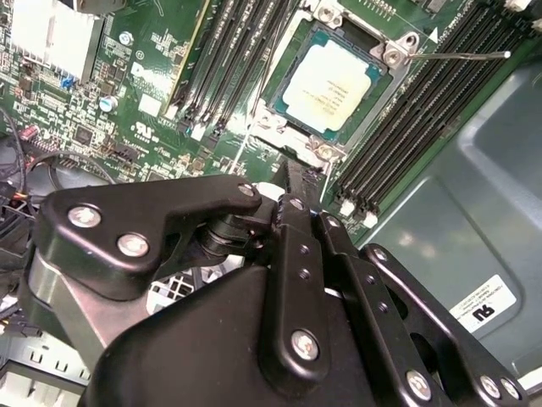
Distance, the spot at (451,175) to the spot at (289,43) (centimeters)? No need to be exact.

approx 13 centimeters

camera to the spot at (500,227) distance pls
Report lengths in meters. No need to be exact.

Somewhere near 0.16 meters.

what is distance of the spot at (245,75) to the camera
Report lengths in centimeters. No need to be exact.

Depth: 21 centimeters.

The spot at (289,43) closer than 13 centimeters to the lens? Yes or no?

no

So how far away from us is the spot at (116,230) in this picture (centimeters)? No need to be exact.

7 centimeters from the camera.

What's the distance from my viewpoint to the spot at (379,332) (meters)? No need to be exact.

That's 0.08 meters.

